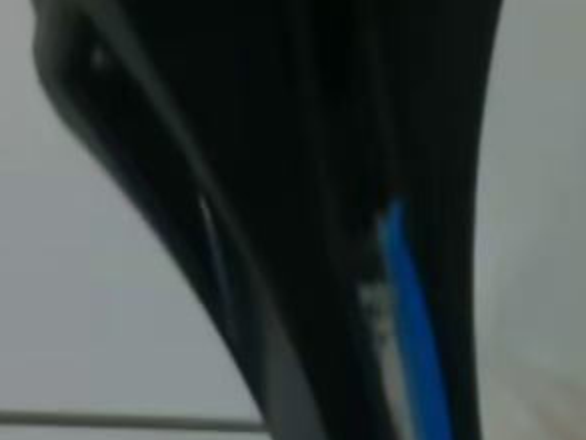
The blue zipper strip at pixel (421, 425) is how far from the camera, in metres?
The blue zipper strip at pixel (421, 425) sits about 0.139 metres away.
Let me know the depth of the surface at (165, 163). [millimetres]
148 millimetres or so.
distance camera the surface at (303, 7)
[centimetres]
The depth is 13.3 centimetres.
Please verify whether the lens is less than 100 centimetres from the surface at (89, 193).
Yes
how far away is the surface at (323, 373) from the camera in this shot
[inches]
5.6 inches, roughly.
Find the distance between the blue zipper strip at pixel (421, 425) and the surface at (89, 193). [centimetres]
I'd say 48.9 centimetres.
